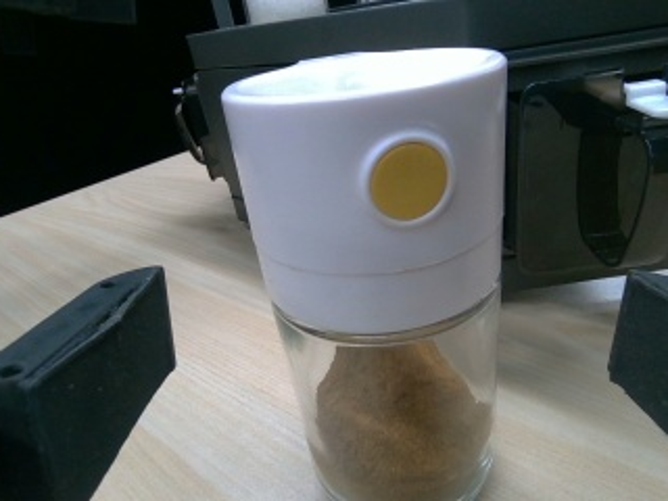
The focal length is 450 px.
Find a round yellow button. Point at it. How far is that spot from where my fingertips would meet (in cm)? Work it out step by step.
Where the fingertips would meet: at (381, 285), depth ≈ 11.2 cm
Round yellow button: at (410, 180), depth ≈ 7.9 cm
Ahead = object depth − fingertip depth = 7.9 − 11.2 = -3.3 cm
Right of the fingertips ≈ 0.2 cm
Down from the fingertips ≈ -2.1 cm
Distance = √(ahead² + right² + down²) = √((-3.3)² + 0.2² + (-2.1)²) = 3.9 cm
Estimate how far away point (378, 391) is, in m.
0.104
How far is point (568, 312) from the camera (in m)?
0.212
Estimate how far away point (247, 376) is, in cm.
20.0
